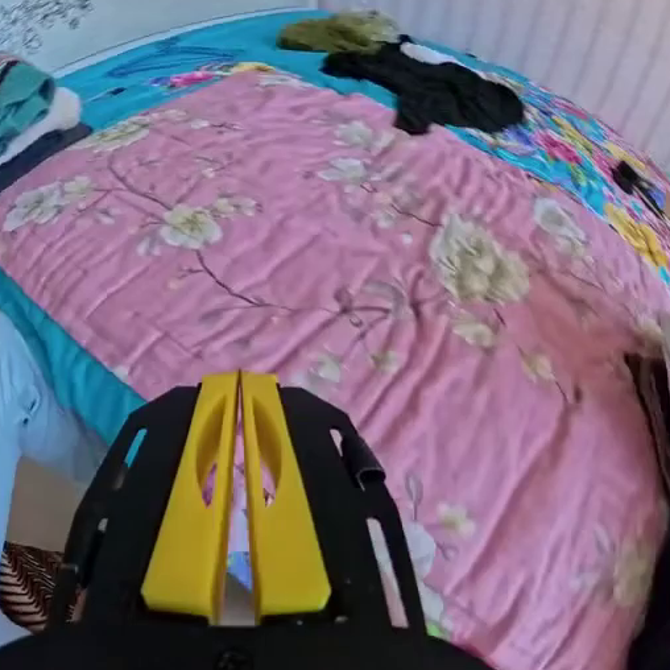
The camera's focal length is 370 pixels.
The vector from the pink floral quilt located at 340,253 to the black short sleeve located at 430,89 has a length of 746 mm.
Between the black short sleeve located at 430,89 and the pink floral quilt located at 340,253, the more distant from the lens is the black short sleeve.
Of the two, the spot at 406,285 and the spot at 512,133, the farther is the spot at 512,133.
